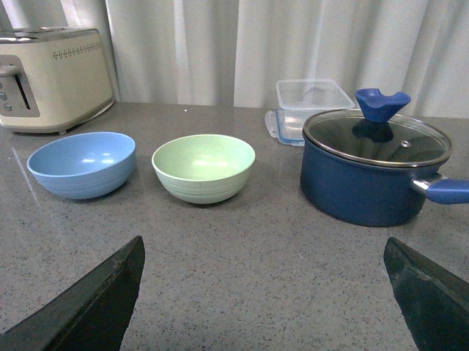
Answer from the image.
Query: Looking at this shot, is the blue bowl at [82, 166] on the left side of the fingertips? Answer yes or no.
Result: Yes.
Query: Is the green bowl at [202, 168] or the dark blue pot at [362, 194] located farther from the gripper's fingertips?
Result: The green bowl.
